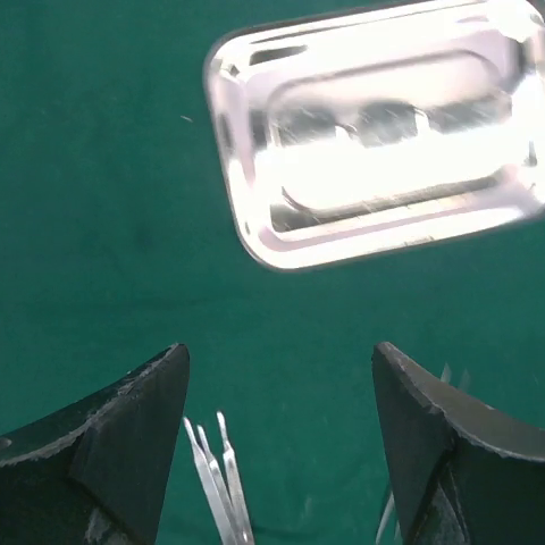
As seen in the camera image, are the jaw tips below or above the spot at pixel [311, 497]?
above
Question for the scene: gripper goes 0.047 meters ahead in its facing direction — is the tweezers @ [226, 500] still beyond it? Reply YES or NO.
NO
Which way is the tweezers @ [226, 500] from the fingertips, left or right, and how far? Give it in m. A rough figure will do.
0.05 meters to the left
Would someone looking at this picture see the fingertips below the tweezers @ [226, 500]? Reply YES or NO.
NO
